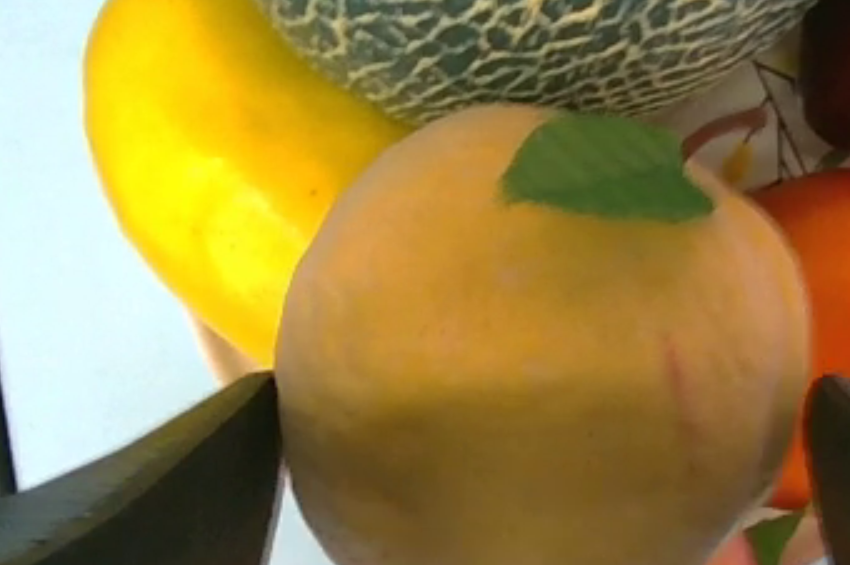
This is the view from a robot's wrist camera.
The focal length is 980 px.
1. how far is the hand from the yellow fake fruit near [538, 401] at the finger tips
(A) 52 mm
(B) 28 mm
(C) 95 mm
(B)
